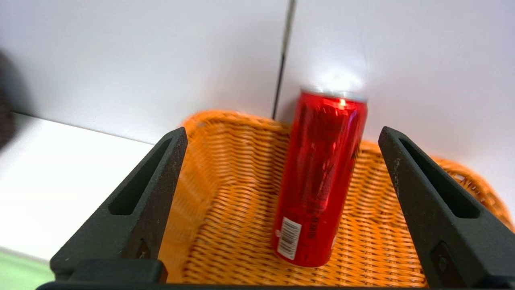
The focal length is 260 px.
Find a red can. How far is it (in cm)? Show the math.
Position in the image: (328, 128)
Opposite edges: (298, 265), (335, 92)
Apparent size = √((335 - 298)² + (265 - 92)²) = 177 px
Physical size ≈ 14.6 cm
Distance from the camera = focal length × physical size / apparent size = 260 × 14.6 / 177 = 21.4 cm
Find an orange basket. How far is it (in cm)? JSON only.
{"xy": [217, 252], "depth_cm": 25.0}
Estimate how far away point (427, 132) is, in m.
0.248
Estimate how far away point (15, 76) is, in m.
0.320
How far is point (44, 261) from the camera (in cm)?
23.9
